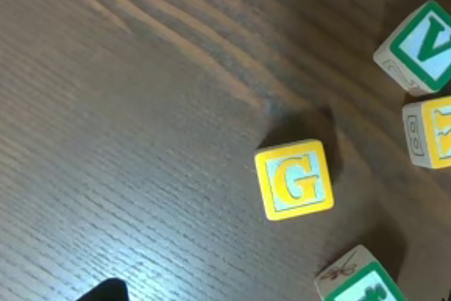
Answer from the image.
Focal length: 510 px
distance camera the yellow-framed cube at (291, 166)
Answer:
Estimated at 21.9 centimetres.
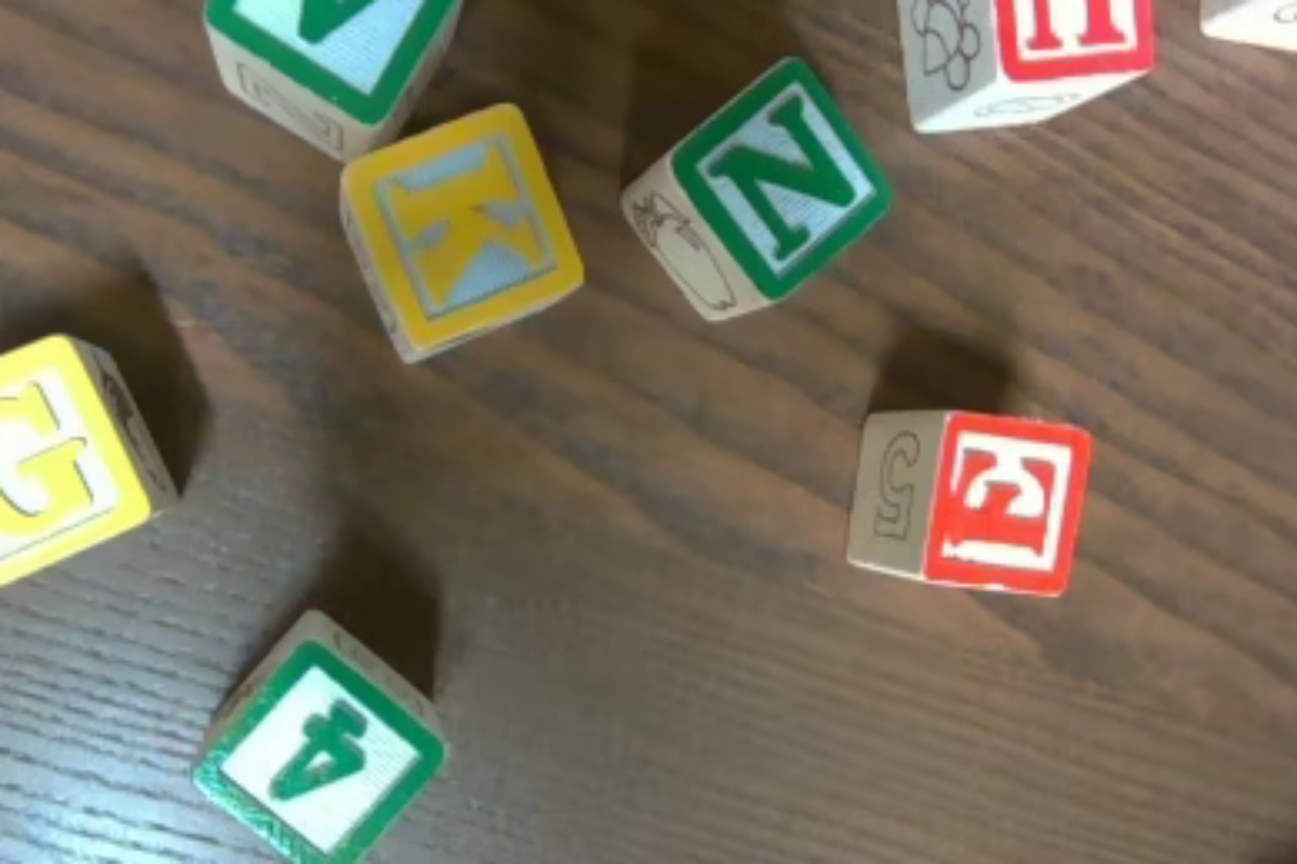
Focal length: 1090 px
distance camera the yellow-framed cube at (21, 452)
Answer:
Estimated at 15.8 centimetres.
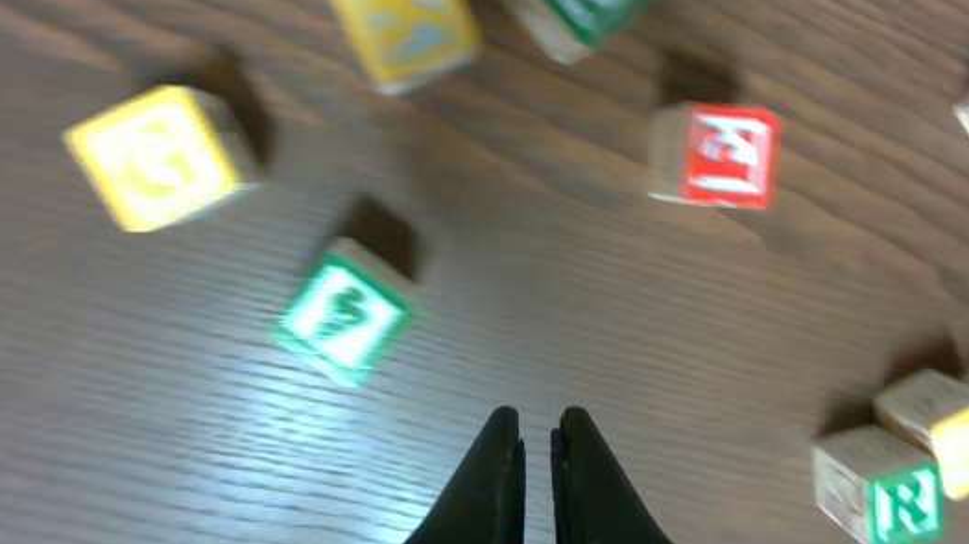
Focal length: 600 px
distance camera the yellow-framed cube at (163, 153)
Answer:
Estimated at 15.5 centimetres.
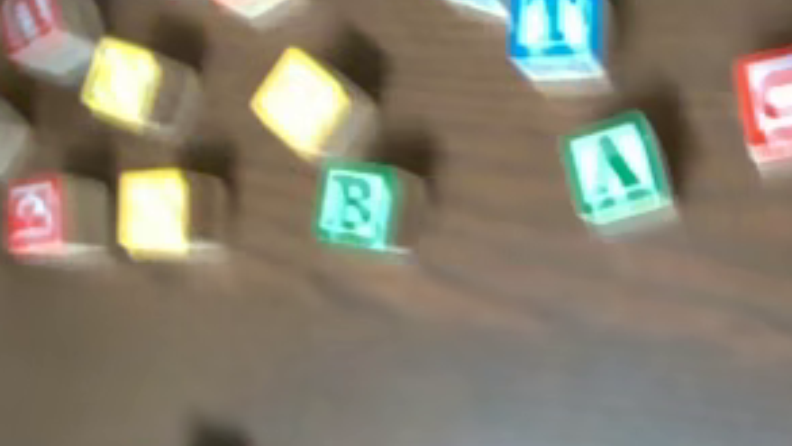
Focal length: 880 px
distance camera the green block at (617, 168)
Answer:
Estimated at 28.8 centimetres.
